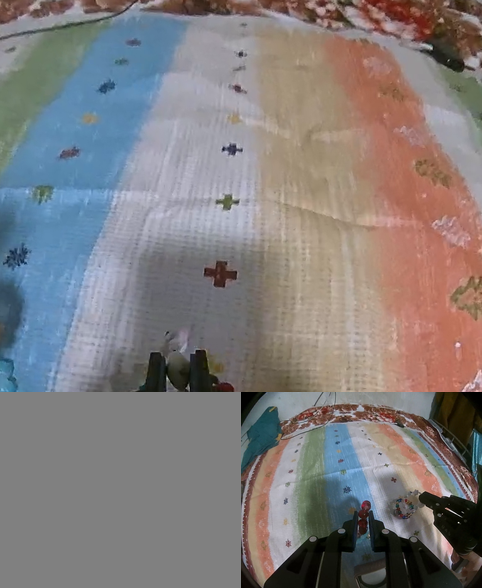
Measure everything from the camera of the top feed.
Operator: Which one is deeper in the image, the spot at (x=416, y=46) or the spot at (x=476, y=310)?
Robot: spot at (x=416, y=46)
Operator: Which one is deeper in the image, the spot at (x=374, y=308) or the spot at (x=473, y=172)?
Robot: spot at (x=473, y=172)
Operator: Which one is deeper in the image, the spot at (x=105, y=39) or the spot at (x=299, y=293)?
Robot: spot at (x=105, y=39)
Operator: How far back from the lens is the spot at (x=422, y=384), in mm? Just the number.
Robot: 199
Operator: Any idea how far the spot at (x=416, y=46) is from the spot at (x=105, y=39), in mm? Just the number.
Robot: 502
